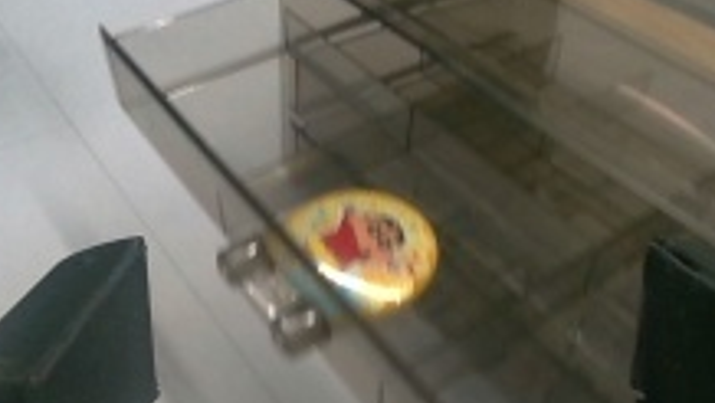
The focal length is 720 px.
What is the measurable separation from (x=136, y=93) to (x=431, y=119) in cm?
8.8

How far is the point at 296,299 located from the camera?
0.521 ft

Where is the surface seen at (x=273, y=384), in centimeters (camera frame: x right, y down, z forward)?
(-2.9, 6.3, 24.0)

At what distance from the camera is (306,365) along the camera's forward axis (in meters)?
0.247

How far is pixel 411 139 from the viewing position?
8.65 inches

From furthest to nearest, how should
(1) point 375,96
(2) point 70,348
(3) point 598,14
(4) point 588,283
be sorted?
(3) point 598,14, (1) point 375,96, (4) point 588,283, (2) point 70,348

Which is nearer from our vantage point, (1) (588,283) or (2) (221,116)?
(1) (588,283)

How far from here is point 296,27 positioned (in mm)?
251

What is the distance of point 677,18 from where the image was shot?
266 millimetres

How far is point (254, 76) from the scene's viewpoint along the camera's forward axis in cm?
26.1

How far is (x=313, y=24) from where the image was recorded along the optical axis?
0.242 m

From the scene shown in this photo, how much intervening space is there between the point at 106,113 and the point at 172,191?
0.073 m

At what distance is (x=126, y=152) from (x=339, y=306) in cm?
21.8

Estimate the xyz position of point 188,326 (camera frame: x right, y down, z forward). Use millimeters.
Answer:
(-62, 46, 257)

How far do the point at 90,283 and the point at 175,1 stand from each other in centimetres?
39.0

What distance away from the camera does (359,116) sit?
0.780 feet

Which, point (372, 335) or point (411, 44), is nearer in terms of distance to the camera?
point (372, 335)

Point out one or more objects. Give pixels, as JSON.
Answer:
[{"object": "drawer box", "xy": [621, 178]}, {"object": "small clear handle", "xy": [270, 293]}]
